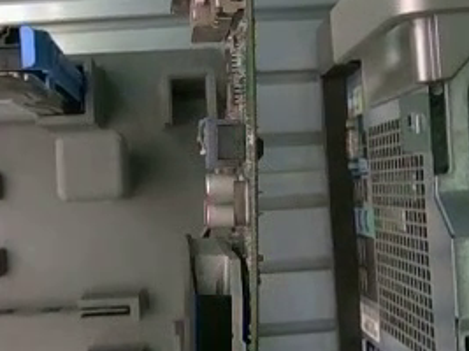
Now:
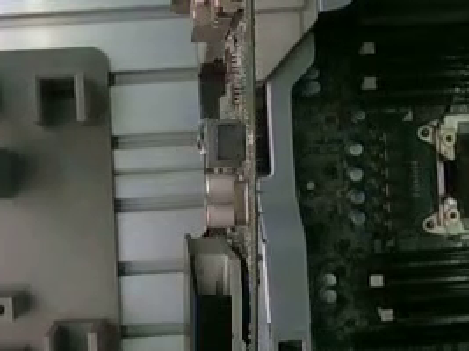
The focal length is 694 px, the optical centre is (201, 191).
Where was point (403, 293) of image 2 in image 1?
out of view
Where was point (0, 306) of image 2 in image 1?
[127, 306]
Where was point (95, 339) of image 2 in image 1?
hidden
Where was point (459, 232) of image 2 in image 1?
out of view
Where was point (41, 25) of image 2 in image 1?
[159, 26]
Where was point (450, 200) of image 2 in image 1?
out of view
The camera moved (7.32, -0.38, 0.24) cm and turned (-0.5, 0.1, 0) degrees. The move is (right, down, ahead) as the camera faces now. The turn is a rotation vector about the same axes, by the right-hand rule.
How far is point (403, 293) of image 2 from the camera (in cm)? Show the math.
Same point in image 1: out of view, so can't triangulate
Estimated depth ≈ 41.6 cm
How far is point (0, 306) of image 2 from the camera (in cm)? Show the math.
Same point in image 1: (127, 306)
Lens distortion: small
Without the rotation = (127, 306) rotated by (0.5, -0.1, 0) degrees = (126, 300)
Shift in x = 126 − 0 = 126 px
Pixels from centre = 126 − 201 = -75 px
Depth = (focal length × move right − pixels from centre × move ahead) / shift = (694 × 7.32 − (-75) × 0.24) / 126 = (5080.08 − (-18)) / 126 = 5098.08 / 126 = 40.5 cm
